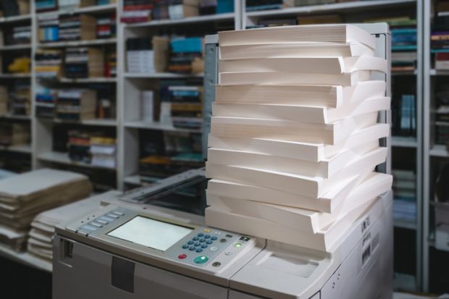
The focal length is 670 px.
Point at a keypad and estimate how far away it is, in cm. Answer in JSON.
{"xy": [200, 242], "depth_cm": 128.6}
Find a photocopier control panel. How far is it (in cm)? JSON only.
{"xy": [164, 238], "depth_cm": 132.8}
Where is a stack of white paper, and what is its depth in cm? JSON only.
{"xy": [297, 133], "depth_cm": 123.8}
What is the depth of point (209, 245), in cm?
127.0
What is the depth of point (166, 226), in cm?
137.5
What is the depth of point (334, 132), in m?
1.197
